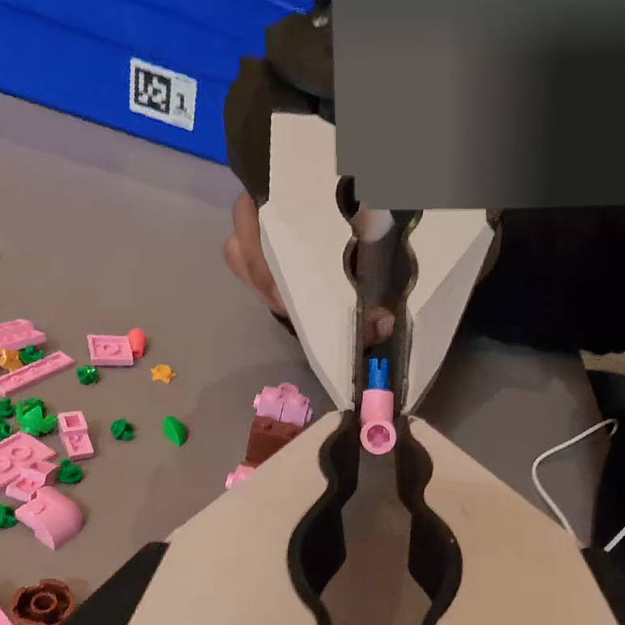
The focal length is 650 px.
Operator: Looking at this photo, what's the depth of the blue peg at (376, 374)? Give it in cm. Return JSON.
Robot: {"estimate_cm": 15.1}
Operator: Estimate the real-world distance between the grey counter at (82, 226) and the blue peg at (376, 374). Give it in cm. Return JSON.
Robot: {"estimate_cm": 26.8}
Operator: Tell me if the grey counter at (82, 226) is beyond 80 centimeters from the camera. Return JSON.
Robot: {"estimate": false}
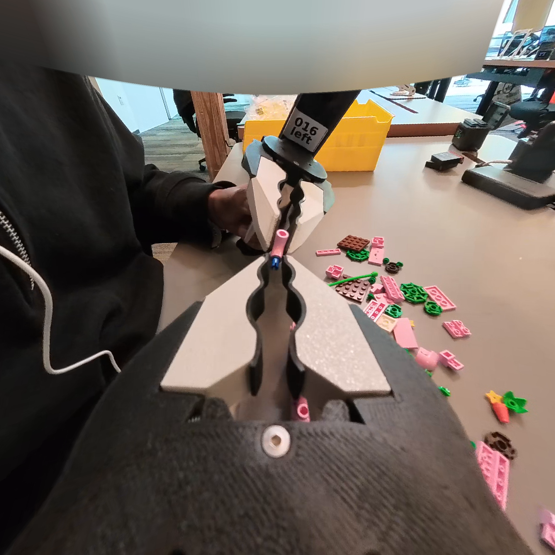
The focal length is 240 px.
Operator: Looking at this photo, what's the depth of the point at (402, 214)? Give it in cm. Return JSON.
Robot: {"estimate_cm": 38.2}
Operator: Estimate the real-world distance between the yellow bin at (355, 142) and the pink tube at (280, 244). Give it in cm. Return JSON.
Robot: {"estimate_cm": 43.3}
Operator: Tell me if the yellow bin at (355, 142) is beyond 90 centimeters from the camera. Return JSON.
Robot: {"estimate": false}
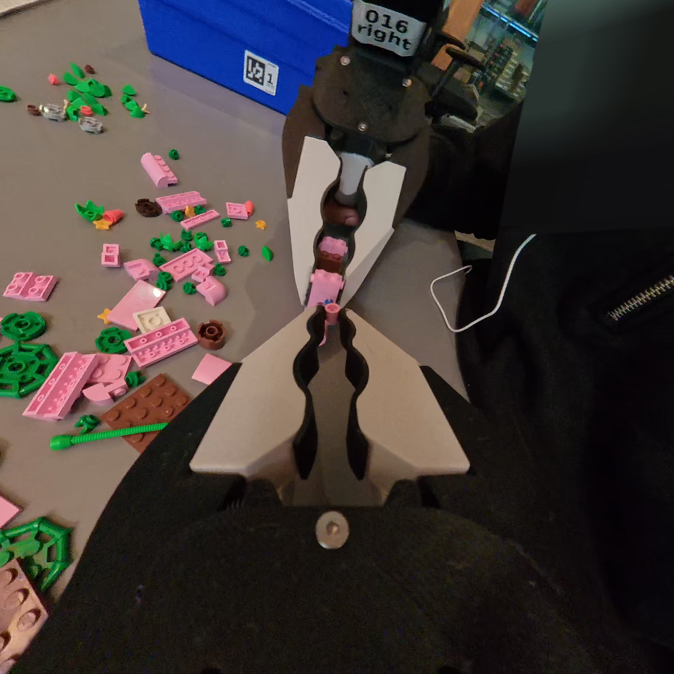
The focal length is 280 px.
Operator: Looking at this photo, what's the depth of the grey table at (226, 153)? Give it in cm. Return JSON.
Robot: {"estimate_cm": 29.0}
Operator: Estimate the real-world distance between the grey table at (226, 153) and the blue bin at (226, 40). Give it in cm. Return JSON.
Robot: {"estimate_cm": 15.6}
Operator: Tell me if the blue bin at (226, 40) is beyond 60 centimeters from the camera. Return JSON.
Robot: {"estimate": false}
